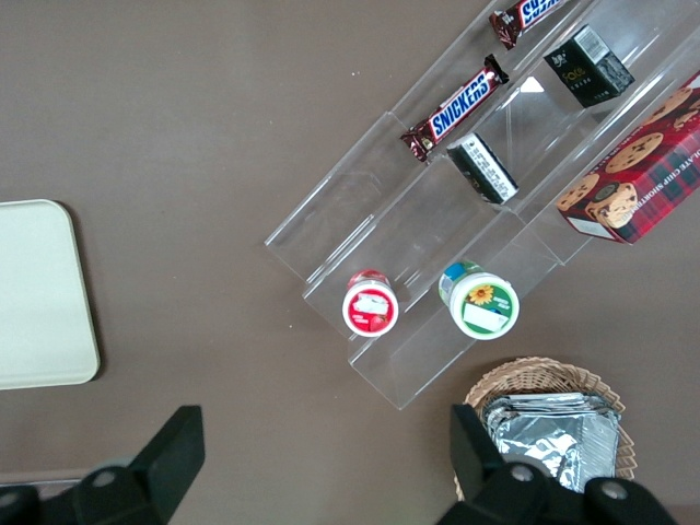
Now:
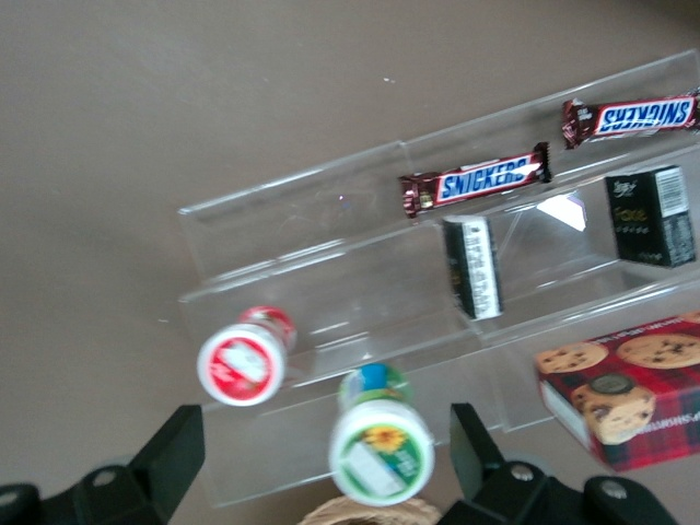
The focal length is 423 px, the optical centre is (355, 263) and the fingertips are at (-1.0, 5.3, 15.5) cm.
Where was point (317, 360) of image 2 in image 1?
[410, 290]
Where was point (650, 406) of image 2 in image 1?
[633, 190]
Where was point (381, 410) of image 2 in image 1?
[470, 280]
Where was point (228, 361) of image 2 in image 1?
[361, 309]
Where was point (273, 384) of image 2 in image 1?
[396, 309]
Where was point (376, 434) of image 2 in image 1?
[475, 294]
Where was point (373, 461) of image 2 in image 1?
[481, 311]
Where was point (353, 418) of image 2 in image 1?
[456, 293]
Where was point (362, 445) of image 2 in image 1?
[470, 304]
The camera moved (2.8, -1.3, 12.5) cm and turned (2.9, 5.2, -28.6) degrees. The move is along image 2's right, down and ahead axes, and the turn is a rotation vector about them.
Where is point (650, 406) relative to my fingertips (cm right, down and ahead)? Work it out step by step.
Same point in image 1: (633, 190)
Lens distortion: small
With the camera's turn undone = (633, 190) rotated by (-2.9, -5.2, 28.6) degrees = (578, 339)
Shift in x = 578 - 650 = -72 px
Pixels from centre = 578 - 355 = 223 px
Depth = (focal length · move right - pixels from centre · move ahead) / shift = (423 · 2.8 - 223 · 12.5) / (-72) = (1184.4 - 2787.5) / (-72) = -1603.1 / (-72) = 22.3 cm
Right of the camera ≈ 15.7 cm
Down from the camera ≈ 7.7 cm
From the fingertips = (right, down, depth) - fingertips = (15.7, 7.7, 22.3) - (-1.0, 5.3, 15.5) = (16.7, 2.4, 6.8) cm
Between the fingers? no
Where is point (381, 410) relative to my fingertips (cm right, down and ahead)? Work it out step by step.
Same point in image 1: (470, 280)
Lens distortion: small
With the camera's turn undone = (470, 280) rotated by (-2.9, -5.2, 28.6) degrees = (405, 343)
Shift in y = 343 - 410 = -67 px
Pixels from centre = 343 - 263 = 80 px
Depth = (focal length · move down - pixels from centre · move ahead) / shift = (423 · (-1.3) - 80 · 12.5) / (-67) = (-549.9 - 1000) / (-67) = -1549.9 / (-67) = 23.1 cm
Right of the camera = (x - centre x) · depth / focal length = (381 - 355) · 23.1 / 423 = 1.4 cm
Down from the camera = (y - centre y) · depth / focal length = (410 - 263) · 23.1 / 423 = 8.0 cm
From the fingertips = (right, down, depth) - fingertips = (1.4, 8.0, 23.1) - (-1.0, 5.3, 15.5) = (2.4, 2.7, 7.6) cm
Between the fingers? no
